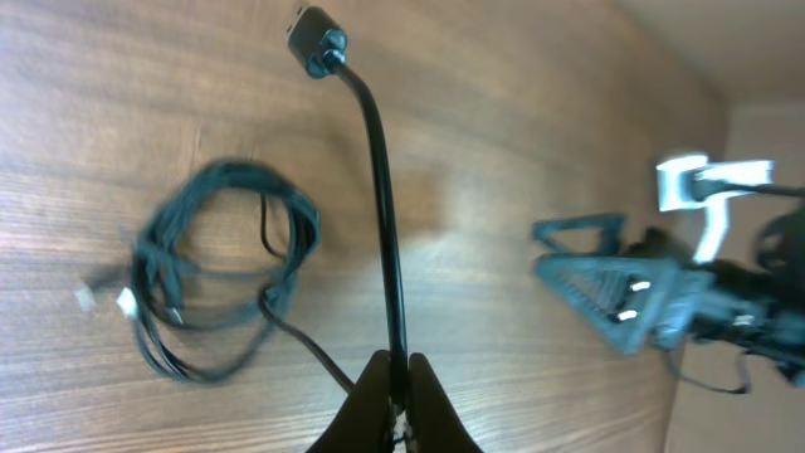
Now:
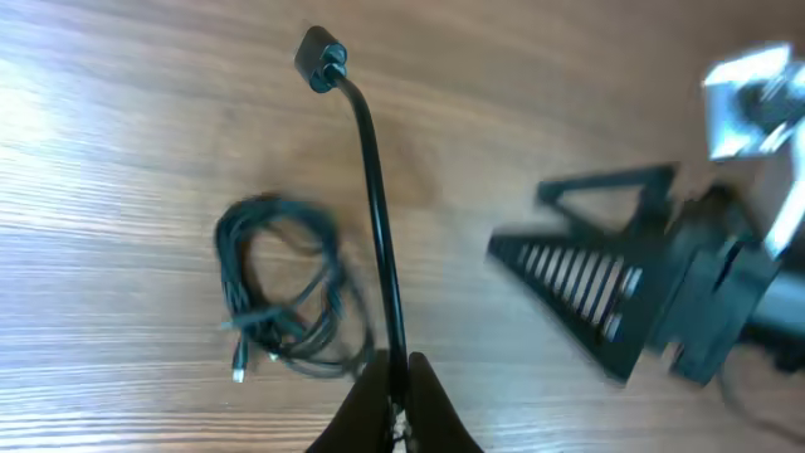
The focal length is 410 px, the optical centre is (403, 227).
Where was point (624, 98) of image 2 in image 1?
[544, 128]
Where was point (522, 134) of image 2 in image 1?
[466, 156]
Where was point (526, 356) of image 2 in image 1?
[463, 350]
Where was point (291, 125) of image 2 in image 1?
[266, 143]
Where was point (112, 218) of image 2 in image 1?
[77, 237]
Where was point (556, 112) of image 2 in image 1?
[493, 138]
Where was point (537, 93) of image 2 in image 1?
[480, 121]
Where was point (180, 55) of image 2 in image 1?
[155, 68]
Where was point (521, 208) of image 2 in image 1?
[463, 221]
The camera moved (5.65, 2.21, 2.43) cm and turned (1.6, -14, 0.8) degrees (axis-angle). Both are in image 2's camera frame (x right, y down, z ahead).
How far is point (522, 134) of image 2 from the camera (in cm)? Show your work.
Match in image 1: (466, 156)
Lens distortion: small
With the camera's turn undone = (466, 156) rotated by (-1.6, 14, -0.8) degrees = (573, 162)
Shift in x = 573 - 522 = 51 px
Pixels from centre = 573 - 403 = 170 px
Depth = (focal length * move right - pixels from centre * move ahead) / shift = (410 * 5.65 - 170 * 2.43) / 51 = (2316.5 - 413.1) / 51 = 1903.4 / 51 = 37.3 cm
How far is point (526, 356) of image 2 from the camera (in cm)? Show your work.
Match in image 1: (463, 350)
Lens distortion: small
With the camera's turn undone = (463, 350) rotated by (-1.6, 14, -0.8) degrees = (574, 370)
Shift in x = 574 - 526 = 48 px
Pixels from centre = 574 - 403 = 171 px
Depth = (focal length * move right - pixels from centre * move ahead) / shift = (410 * 5.65 - 171 * 2.43) / 48 = (2316.5 - 415.53) / 48 = 1900.97 / 48 = 39.6 cm
